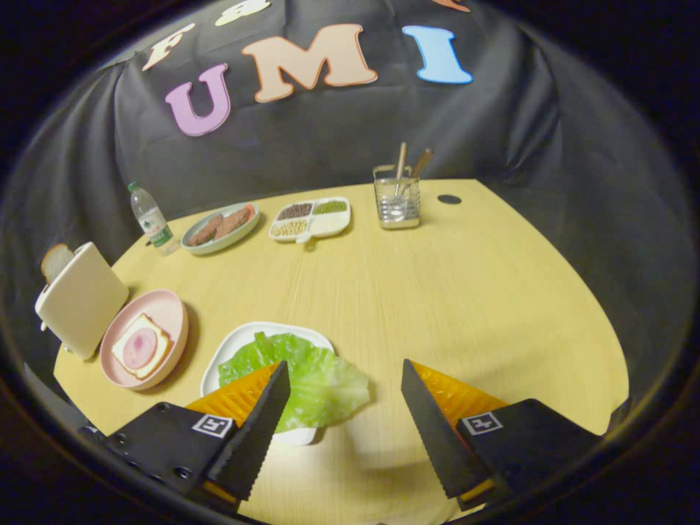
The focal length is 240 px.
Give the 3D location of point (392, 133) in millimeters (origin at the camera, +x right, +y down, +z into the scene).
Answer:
(126, -444, 612)

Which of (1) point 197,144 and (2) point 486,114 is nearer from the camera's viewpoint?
(2) point 486,114

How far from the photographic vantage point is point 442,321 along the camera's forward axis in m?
0.253

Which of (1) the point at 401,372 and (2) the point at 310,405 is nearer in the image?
(2) the point at 310,405

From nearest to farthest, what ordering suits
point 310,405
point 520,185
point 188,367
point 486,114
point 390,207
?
point 310,405 → point 188,367 → point 390,207 → point 486,114 → point 520,185

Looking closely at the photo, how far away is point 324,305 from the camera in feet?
0.991

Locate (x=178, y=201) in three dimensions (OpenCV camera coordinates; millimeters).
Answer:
(-697, -293, 762)

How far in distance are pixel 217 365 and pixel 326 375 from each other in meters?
0.134

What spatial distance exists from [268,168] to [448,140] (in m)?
0.579

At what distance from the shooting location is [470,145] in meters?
0.569

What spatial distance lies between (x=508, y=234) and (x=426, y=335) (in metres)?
0.303

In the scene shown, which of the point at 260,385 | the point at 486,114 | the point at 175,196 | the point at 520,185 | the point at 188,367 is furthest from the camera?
the point at 175,196

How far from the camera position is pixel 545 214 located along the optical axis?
653 millimetres

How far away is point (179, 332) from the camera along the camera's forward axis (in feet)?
0.801

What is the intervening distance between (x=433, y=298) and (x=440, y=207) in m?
0.294

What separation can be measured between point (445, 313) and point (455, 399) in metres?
0.188

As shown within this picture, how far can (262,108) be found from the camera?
0.571m

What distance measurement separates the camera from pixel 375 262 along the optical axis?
36.5 cm

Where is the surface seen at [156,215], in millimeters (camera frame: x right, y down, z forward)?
(-472, -138, 432)

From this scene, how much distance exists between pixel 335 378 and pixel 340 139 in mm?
713

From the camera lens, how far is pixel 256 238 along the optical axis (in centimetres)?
48.5

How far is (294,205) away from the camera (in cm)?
54.9

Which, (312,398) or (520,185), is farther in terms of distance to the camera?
(520,185)
